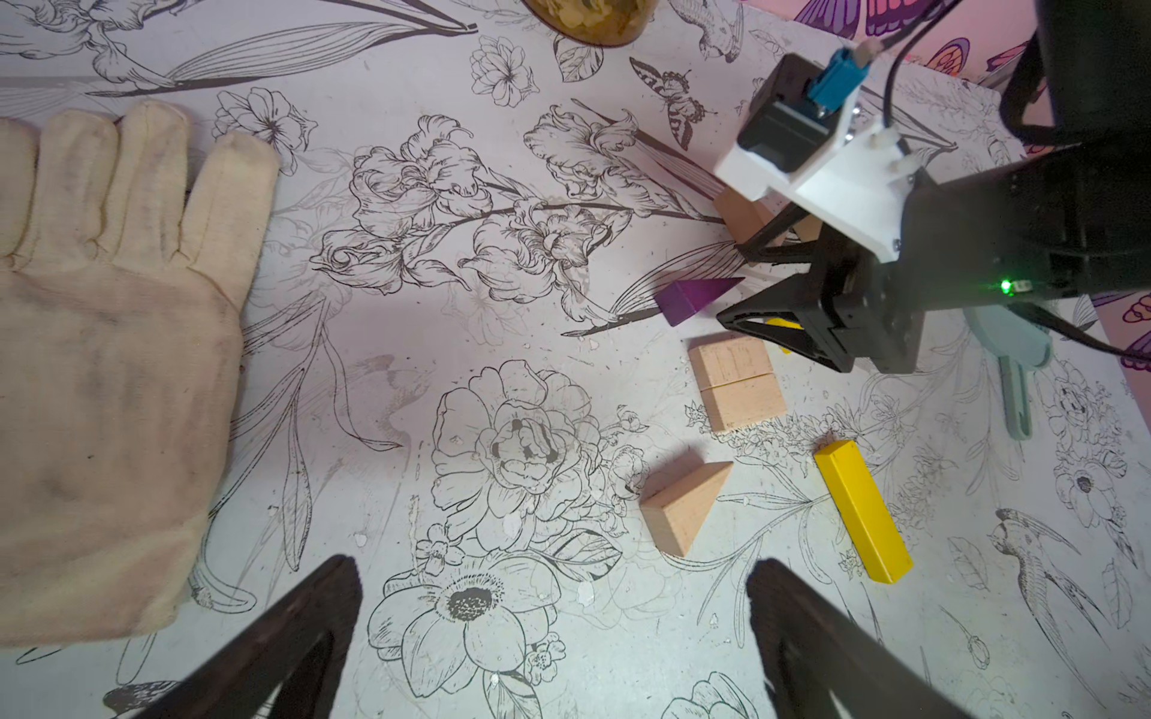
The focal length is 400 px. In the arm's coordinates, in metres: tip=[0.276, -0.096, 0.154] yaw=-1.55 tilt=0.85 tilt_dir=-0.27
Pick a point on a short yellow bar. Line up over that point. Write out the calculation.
Short yellow bar: pixel (881, 547)
Where the gripper would land: (476, 538)
Offset right in the image ~ 0.287 m
Offset up in the image ~ -0.011 m
Image right, in the arm's axes = (cos(yaw), sin(yaw)) = (cos(-1.55), sin(-1.55)) = (0.021, -1.000)
Image up, in the arm's axes = (-sin(yaw), cos(yaw)) = (1.000, 0.021)
Move = offset right * image right + offset up * image up = 0.287 * (0.021, -1.000) + (-0.011) * (1.000, 0.021) = (-0.005, -0.287) m
New position = tip + move = (0.276, -0.096) + (-0.005, -0.287) = (0.271, -0.383) m
Distance to move = sqrt((-0.005)**2 + (-0.287)**2) = 0.287 m
Lined up before moving (within 0.02 m)? 0.287 >= 0.02, so no
